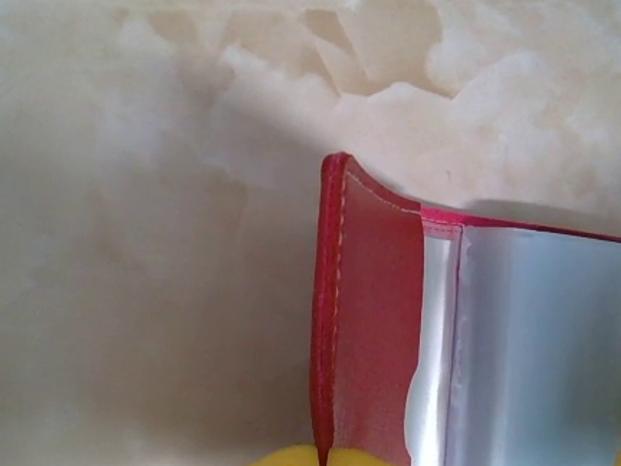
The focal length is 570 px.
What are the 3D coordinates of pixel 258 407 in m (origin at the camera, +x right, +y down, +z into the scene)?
(-0.012, 0.041, 0.132)

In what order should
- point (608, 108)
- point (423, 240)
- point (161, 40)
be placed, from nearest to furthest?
point (161, 40)
point (423, 240)
point (608, 108)

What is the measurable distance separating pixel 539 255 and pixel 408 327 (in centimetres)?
4.2

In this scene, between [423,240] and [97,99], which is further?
[423,240]

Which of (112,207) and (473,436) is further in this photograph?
(473,436)

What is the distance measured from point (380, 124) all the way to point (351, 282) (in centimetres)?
5.4

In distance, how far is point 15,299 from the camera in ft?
0.367

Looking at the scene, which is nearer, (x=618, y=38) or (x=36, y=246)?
(x=36, y=246)

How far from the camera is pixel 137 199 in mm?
122

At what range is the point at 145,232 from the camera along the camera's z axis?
0.122m

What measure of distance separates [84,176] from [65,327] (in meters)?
0.031

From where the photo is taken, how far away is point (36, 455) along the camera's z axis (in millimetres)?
112

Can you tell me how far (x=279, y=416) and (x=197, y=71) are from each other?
0.082m

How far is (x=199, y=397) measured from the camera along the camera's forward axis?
0.414ft

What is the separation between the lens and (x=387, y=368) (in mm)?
127

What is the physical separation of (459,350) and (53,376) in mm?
98

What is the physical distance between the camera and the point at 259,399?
5.19 inches

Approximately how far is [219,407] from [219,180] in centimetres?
5.2

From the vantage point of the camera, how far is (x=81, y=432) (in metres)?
0.116

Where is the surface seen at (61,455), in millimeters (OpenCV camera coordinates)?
(-52, 46, 114)

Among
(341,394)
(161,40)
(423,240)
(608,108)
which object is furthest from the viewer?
(608,108)

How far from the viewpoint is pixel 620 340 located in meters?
0.161

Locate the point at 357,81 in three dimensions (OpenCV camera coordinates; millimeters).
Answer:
(12, -38, 144)
